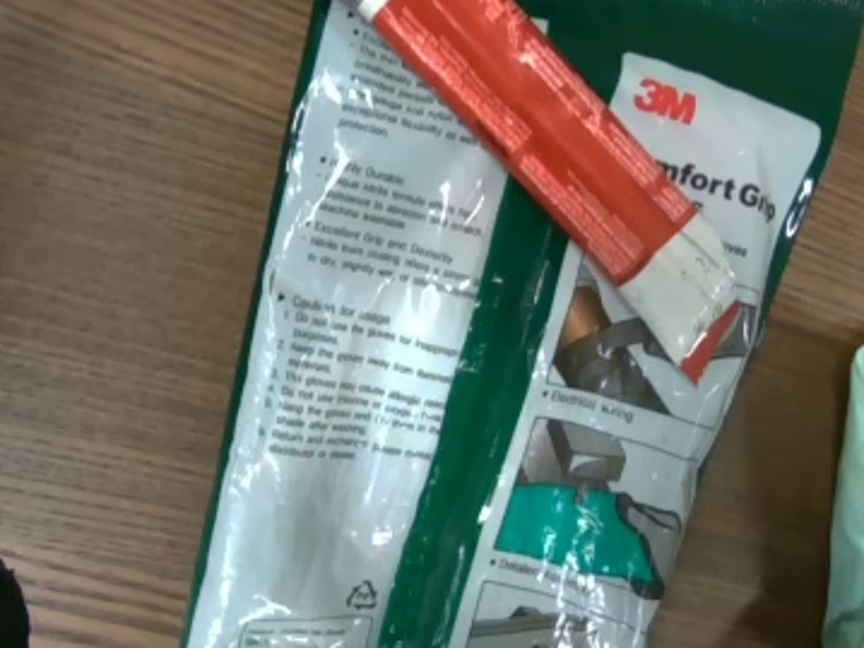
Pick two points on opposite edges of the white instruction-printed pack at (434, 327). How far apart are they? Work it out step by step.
Physical size ≈ 12.4 cm
Edges: (261, 276), (725, 413)
Size in the image = sqrt((725 - 261)^2 + (413 - 276)^2) = 484 px
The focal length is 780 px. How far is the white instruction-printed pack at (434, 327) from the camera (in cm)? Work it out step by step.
Distance = focal length * physical size / size in the image = 780 * 12.4 / 484 = 20.0 cm
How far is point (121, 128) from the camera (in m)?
0.186
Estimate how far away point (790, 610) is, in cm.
23.7
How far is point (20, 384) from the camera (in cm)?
18.9
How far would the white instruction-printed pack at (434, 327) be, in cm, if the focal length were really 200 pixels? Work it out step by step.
Distance = focal length * physical size / size in the image = 200 * 12.4 / 484 = 5.1 cm
